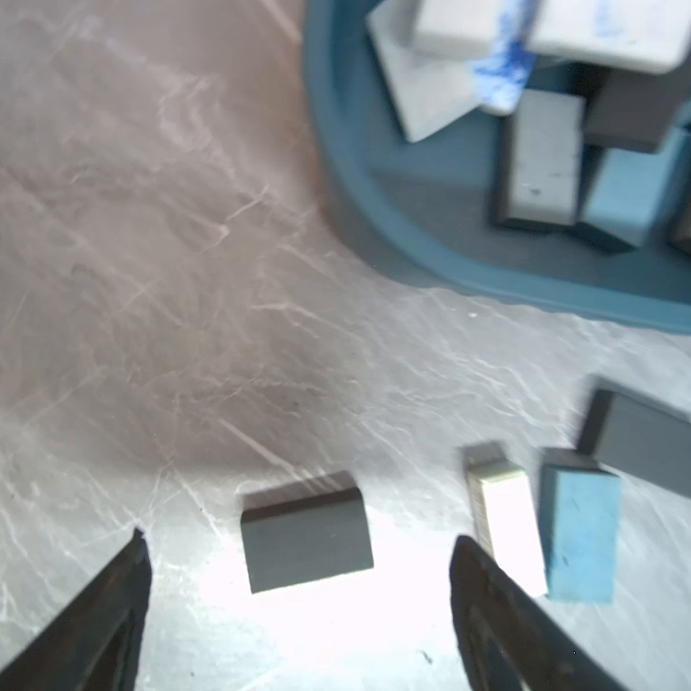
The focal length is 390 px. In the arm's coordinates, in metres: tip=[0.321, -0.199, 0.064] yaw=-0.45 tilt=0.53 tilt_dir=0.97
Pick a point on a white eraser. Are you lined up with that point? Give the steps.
White eraser: at (632, 34)
Going straight down, the gripper lands at: (292, 491)
Gap right in the picture ≈ 0.103 m
Gap up in the picture ≈ 0.139 m
Picture right, in the arm's axes = (cos(yaw), sin(yaw)) = (cos(-0.45), sin(-0.45)) = (0.900, -0.435)
Picture up, in the arm's axes = (-sin(yaw), cos(yaw)) = (0.435, 0.900)
Move = gap right × picture right + gap up × picture up = 0.103 × (0.900, -0.435) + 0.139 × (0.435, 0.900) = (0.153, 0.080) m
Target = tip + move = (0.321, -0.199) + (0.153, 0.080) = (0.474, -0.119) m
Length of the move = √(0.153² + 0.080²) = 0.173 m
Lined up (within 0.02 m)? 0.173 ≥ 0.02, so no
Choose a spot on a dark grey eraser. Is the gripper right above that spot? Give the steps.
Dark grey eraser: at (306, 538)
Going straight down, the gripper lands at: (292, 491)
Gap right in the picture ≈ 0.005 m
Gap up in the picture ≈ -0.014 m
Picture right, in the arm's axes = (cos(yaw), sin(yaw)) = (cos(-0.45), sin(-0.45)) = (0.900, -0.435)
Picture up, in the arm's axes = (-sin(yaw), cos(yaw)) = (0.435, 0.900)
Move = gap right × picture right + gap up × picture up = 0.005 × (0.900, -0.435) + (-0.014) × (0.435, 0.900) = (-0.002, -0.015) m
Target = tip + move = (0.321, -0.199) + (-0.002, -0.015) = (0.319, -0.214) m
Length of the move = √((-0.002)² + (-0.015)²) = 0.015 m
Lined up (within 0.02 m)? 0.015 < 0.02, so yes
